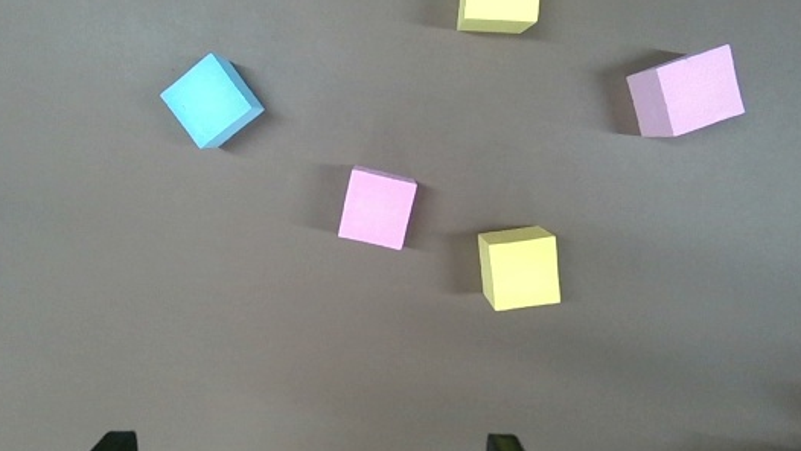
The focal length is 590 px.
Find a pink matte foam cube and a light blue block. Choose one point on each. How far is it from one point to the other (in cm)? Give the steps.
Pink matte foam cube: at (687, 93), depth: about 49.4 cm
Light blue block: at (210, 99), depth: about 52.1 cm
Difference across the image: about 40.8 cm
Depth difference = 52.1 - 49.4 = 2.7 cm
Total distance = sqrt(difference across the image^2 + depth difference^2) = sqrt(40.8^2 + 2.7^2) = 40.9 cm
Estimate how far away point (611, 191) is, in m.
0.576
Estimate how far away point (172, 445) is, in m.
0.657
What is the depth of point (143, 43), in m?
0.575
